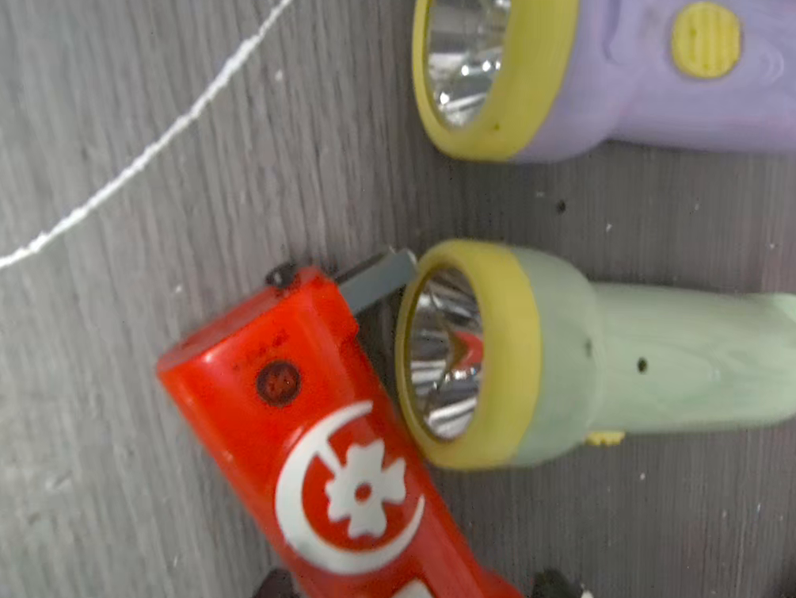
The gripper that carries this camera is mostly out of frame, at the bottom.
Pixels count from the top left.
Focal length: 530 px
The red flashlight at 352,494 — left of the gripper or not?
yes

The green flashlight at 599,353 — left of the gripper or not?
no

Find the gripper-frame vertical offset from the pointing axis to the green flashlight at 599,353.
Go 3.3 cm up.

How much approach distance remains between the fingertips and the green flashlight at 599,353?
2.4 cm from the fingertips.

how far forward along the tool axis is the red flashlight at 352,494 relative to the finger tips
That'd be 0.8 cm.

